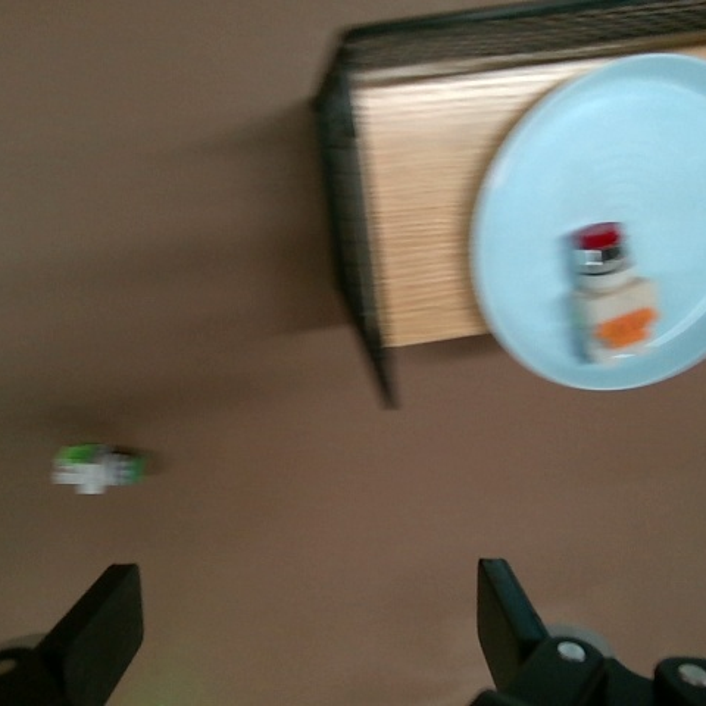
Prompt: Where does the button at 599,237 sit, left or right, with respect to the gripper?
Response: Right

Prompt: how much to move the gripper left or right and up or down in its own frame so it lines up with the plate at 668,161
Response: 19 centimetres to the right and 16 centimetres up

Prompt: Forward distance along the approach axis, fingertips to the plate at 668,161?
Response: 17 centimetres

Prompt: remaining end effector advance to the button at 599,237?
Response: 17 centimetres

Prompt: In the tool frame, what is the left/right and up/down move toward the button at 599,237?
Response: 15 centimetres to the right and 12 centimetres up

